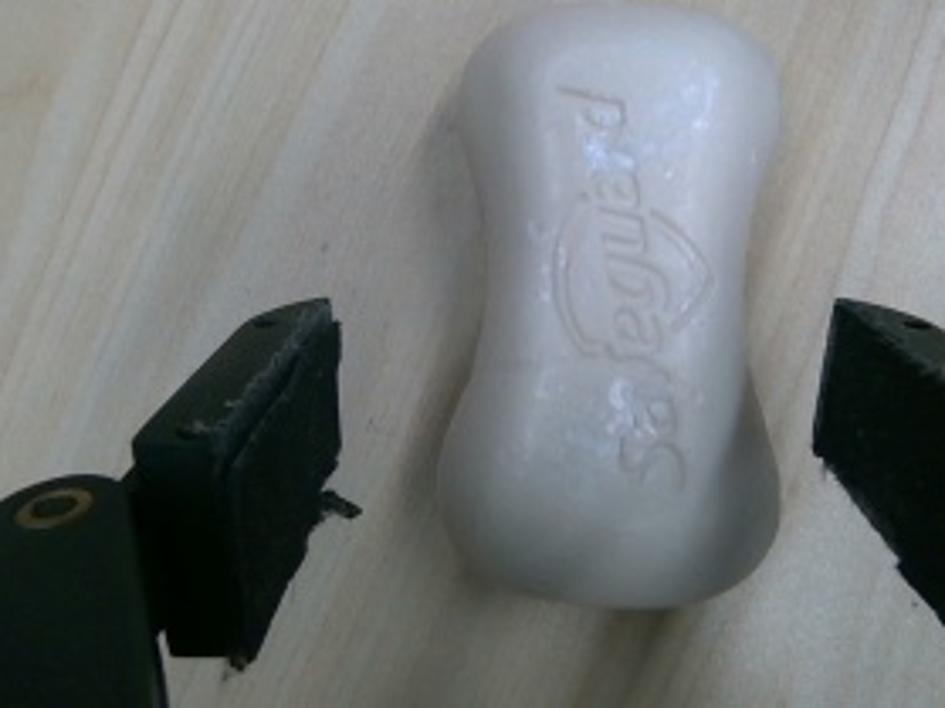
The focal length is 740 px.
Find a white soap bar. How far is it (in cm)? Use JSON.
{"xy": [607, 465], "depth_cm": 10.0}
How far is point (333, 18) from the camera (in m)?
0.143
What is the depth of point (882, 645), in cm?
12.5
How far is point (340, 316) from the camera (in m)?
0.136
